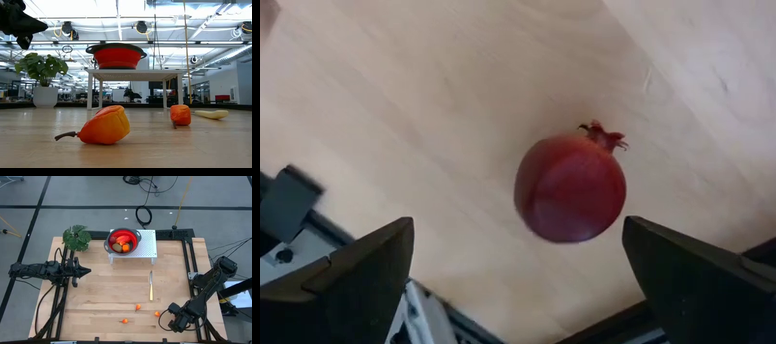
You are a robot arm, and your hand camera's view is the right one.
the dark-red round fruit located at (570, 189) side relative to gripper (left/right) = right
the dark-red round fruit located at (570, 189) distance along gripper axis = 15 mm
